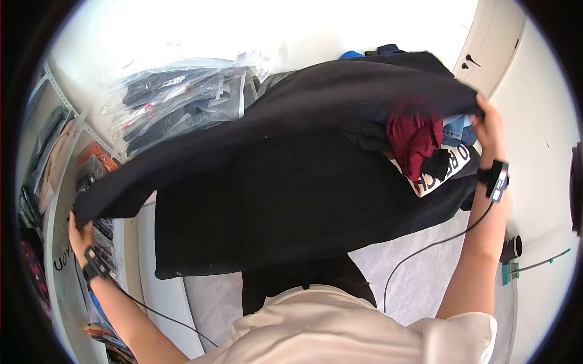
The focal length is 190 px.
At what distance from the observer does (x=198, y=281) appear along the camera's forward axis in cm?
97.7

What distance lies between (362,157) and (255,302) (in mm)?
532

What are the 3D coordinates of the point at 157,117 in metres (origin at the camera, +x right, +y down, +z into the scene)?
(-0.328, -0.165, 0.309)

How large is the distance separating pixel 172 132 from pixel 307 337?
485 mm

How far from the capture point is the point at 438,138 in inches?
15.10

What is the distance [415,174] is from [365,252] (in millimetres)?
819

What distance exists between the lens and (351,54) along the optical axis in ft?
1.853

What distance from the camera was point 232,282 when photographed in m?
1.012

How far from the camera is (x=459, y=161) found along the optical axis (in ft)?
1.376

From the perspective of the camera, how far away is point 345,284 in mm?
507

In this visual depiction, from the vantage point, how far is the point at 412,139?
0.413 meters

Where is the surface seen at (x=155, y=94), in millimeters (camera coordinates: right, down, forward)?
(-326, -212, 281)

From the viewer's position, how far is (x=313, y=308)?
0.263 meters

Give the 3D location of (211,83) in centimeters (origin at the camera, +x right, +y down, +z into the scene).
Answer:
(-19.3, -22.7, 31.9)

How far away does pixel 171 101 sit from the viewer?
0.300 m

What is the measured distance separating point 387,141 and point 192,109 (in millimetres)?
522
